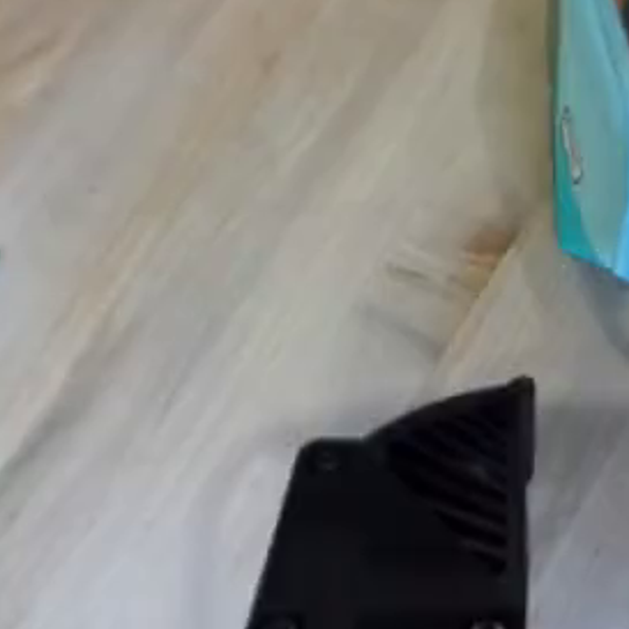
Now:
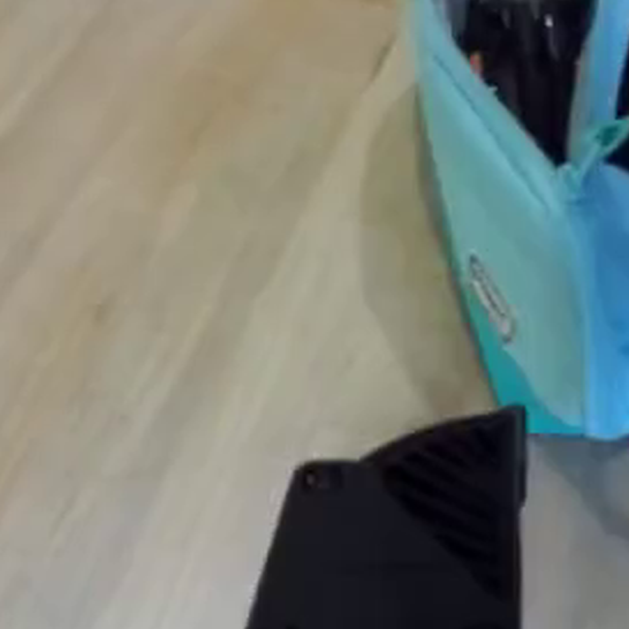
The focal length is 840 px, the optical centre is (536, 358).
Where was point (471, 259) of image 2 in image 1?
[565, 108]
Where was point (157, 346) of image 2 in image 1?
[307, 105]
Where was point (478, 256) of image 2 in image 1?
[570, 109]
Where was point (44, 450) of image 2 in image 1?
[215, 170]
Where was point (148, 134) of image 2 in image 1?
out of view
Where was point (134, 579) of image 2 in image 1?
[267, 284]
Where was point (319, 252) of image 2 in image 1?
[447, 52]
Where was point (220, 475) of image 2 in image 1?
[338, 224]
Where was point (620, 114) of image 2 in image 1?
out of view
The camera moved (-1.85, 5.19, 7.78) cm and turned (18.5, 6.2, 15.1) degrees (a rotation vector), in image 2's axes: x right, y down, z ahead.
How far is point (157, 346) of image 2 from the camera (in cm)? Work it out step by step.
Same point in image 1: (307, 105)
Lens distortion: small
With the camera's turn undone = (307, 105) rotated by (-18.5, -6.2, -15.1) degrees = (192, 457)
Parallax in y = 457 - 346 = 111 px
Pixels from centre = 457 - 358 = 99 px
Depth = (focal length * move down - pixels from centre * move ahead) / parallax = (840 * 5.19 - 99 * 7.78) / 111 = (4359.6 - 770.22) / 111 = 3589.38 / 111 = 32.3 cm
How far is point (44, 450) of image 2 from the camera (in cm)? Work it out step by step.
Same point in image 1: (215, 170)
Lens distortion: small
With the camera's turn undone = (215, 170) rotated by (-18.5, -6.2, -15.1) degrees = (104, 546)
Parallax in y = 546 - 450 = 96 px
Pixels from centre = 546 - 358 = 188 px
Depth = (focal length * move down - pixels from centre * move ahead) / parallax = (840 * 5.19 - 188 * 7.78) / 96 = (4359.6 - 1462.64) / 96 = 2896.96 / 96 = 30.2 cm
